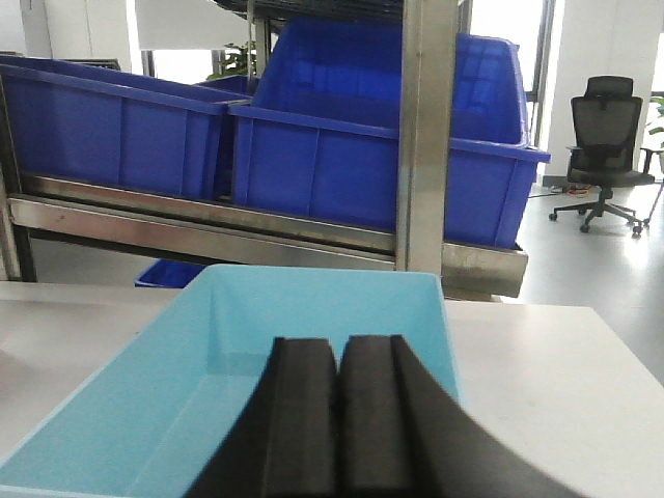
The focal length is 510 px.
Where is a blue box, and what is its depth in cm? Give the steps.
Pixel: (139, 430)
Endpoints: (19, 444), (441, 292)
Size in the image = sqrt((441 - 19)^2 + (444 - 292)^2) = 449 px
True size ≈ 34.4 cm
Distance from the camera = focal length * true size / size in the image = 510 * 34.4 / 449 = 39.1 cm
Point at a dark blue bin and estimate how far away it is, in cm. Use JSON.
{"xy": [316, 144], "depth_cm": 74.1}
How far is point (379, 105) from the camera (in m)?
1.062
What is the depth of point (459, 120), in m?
1.046
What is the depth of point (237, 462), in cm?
7.4
